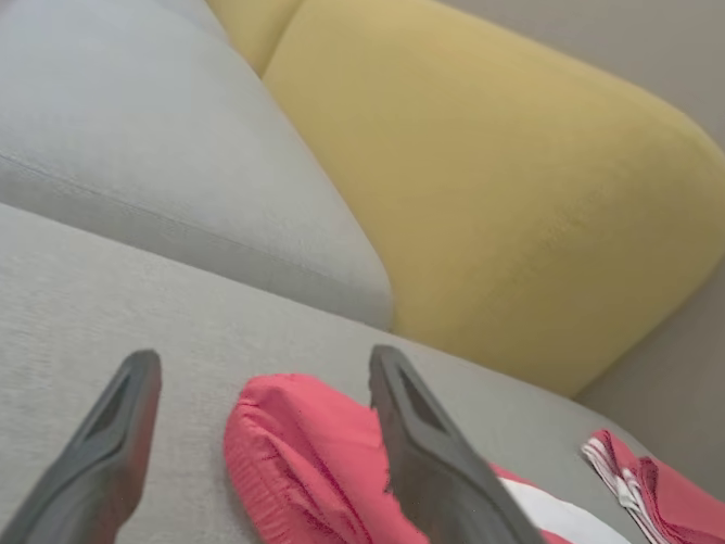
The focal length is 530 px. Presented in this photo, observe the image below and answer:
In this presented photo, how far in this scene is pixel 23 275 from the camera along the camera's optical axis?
0.249 m

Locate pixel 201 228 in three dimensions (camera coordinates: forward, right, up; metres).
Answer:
(0.515, -0.160, 0.044)

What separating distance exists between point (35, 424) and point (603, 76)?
765 mm

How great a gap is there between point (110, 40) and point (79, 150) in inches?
14.54

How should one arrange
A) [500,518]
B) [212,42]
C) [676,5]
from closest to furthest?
[500,518], [676,5], [212,42]

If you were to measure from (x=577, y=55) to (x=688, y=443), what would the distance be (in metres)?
0.718

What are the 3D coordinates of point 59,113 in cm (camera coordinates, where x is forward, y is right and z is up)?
(48.0, -29.0, 15.6)

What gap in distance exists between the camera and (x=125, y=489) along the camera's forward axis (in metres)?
0.074

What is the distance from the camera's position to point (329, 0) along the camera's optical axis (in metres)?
1.313

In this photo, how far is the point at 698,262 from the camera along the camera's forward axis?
73.1cm

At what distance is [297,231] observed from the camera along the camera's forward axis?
0.611m

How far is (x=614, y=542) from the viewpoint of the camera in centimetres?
27.3

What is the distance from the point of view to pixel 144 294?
11.82 inches

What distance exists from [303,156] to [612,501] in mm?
643

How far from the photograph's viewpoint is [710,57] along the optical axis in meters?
0.898

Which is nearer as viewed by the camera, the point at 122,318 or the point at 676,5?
the point at 122,318

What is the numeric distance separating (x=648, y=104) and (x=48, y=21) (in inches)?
30.29

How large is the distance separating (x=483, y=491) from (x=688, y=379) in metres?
0.808

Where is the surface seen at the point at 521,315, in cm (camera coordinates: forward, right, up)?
(68.5, 18.8, -5.4)

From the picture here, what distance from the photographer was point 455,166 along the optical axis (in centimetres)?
76.9

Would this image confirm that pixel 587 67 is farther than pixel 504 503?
Yes

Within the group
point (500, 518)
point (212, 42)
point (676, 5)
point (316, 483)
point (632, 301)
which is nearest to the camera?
point (500, 518)

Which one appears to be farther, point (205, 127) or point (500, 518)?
point (205, 127)
